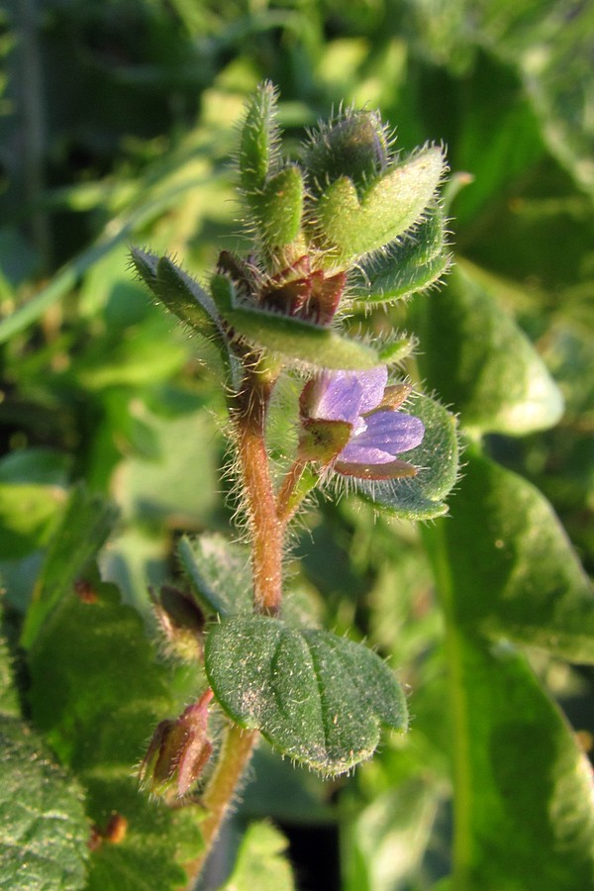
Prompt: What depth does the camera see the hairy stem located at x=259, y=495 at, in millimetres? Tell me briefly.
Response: Depth: 74 millimetres.

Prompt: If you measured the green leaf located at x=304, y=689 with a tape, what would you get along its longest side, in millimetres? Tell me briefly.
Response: Somewhere around 11 millimetres.

